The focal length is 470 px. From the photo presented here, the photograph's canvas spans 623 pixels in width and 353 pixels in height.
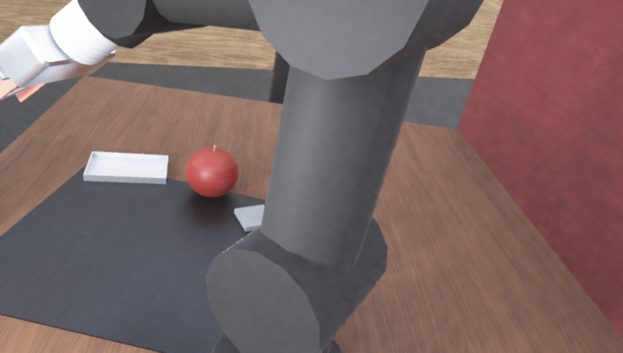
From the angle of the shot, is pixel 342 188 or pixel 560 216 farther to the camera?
pixel 560 216

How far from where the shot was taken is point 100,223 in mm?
655

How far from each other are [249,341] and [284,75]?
1.64m

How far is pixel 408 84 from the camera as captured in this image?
0.29 metres

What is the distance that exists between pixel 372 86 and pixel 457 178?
755 mm

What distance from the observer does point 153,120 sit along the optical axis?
961mm

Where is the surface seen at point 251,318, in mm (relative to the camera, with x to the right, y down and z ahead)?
(-47, 111, 368)

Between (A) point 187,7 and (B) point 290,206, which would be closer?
(B) point 290,206

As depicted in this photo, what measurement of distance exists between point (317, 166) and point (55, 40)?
365 millimetres

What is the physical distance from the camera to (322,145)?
0.30m

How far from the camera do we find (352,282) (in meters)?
0.37

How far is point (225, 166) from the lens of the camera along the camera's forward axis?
0.72 meters

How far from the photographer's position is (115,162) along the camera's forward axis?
31.06 inches

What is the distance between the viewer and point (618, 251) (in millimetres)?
671

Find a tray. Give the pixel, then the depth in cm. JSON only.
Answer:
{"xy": [126, 168], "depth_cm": 78.1}

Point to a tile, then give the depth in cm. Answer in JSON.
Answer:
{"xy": [250, 216], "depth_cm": 71.8}

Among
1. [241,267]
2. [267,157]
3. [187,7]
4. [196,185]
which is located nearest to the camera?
[241,267]

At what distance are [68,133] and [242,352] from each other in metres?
0.64

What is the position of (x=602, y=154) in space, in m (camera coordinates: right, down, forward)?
(0.448, -0.035, 0.724)
